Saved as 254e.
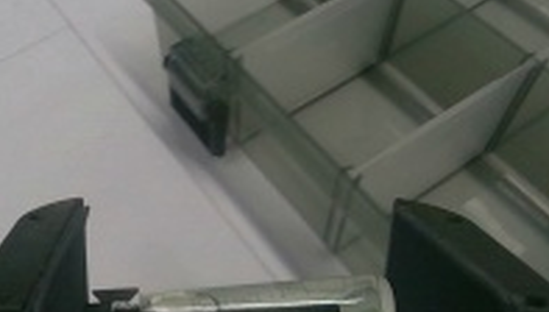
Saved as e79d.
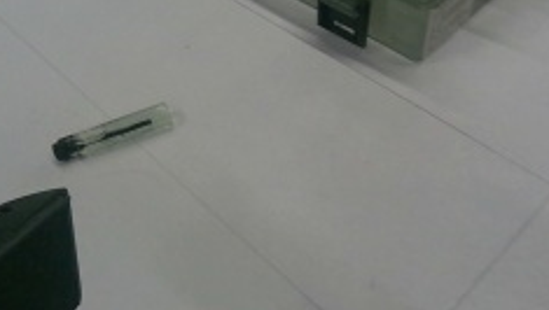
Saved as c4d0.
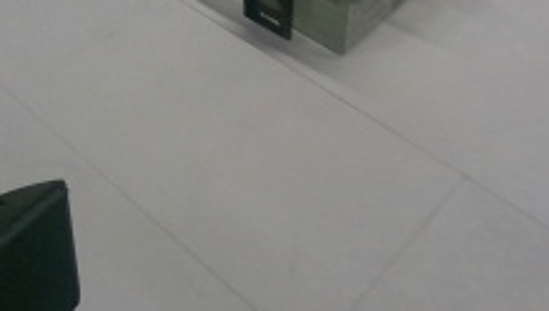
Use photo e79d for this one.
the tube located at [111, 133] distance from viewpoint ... 22 centimetres
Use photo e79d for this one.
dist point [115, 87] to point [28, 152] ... 5 centimetres
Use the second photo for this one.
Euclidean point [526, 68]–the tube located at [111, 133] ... 18 centimetres
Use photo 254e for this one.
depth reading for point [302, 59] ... 19 centimetres
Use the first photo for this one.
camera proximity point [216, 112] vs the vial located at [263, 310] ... the vial located at [263, 310]
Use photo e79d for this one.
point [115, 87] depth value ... 25 centimetres
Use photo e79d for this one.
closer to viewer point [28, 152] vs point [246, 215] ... point [246, 215]
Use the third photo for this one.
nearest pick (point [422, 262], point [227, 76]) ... point [422, 262]
